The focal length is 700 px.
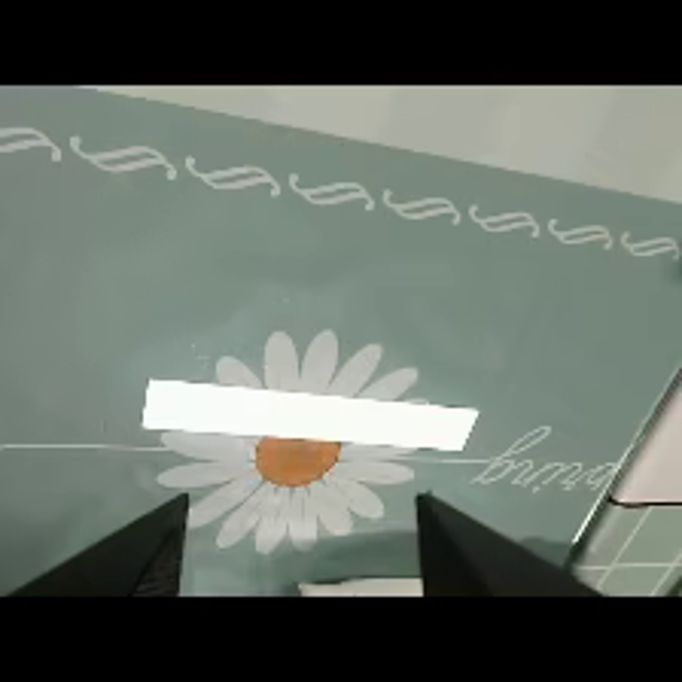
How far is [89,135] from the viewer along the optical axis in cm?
22.7

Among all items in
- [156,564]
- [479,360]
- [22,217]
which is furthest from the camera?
[479,360]

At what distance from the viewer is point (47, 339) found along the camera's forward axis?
26.3 centimetres

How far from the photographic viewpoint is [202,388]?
0.293m

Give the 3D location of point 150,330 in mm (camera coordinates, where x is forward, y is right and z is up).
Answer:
(272, -57, 19)

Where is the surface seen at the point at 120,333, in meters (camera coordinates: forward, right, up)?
(0.269, -0.068, 0.018)

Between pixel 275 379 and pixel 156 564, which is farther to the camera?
pixel 275 379

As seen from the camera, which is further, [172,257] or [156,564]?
[172,257]

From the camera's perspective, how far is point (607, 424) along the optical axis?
0.365m

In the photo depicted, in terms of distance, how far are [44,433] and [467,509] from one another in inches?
8.72

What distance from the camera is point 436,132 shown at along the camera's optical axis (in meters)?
0.254

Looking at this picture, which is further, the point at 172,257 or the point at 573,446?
the point at 573,446

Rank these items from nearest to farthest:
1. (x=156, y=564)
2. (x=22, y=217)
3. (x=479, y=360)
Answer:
1. (x=156, y=564)
2. (x=22, y=217)
3. (x=479, y=360)

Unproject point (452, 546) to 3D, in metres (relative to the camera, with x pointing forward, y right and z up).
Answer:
(0.164, 0.037, -0.039)

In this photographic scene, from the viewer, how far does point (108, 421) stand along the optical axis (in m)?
0.291

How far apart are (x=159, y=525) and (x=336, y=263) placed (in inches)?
5.61

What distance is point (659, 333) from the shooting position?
33.7 centimetres

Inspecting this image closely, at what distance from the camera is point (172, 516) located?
0.176 meters

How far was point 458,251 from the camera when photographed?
0.933 feet

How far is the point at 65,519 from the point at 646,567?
353 millimetres

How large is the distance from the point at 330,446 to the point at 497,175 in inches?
5.48

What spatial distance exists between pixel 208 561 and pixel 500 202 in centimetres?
21.9

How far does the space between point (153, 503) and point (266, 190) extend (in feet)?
0.507
